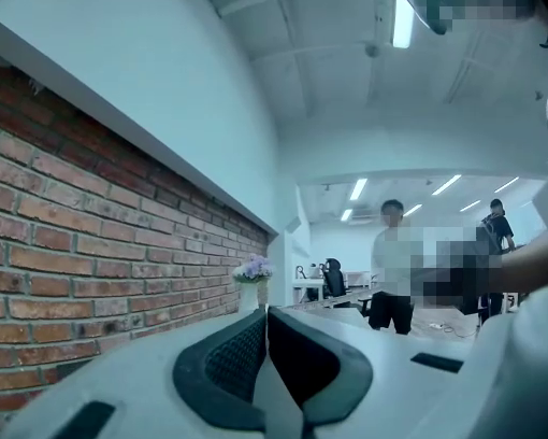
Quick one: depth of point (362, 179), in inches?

80.6 in

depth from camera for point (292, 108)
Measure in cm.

205.8 cm

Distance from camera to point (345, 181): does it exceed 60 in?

yes

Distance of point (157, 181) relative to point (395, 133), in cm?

274.7 cm

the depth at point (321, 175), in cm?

196.0 cm

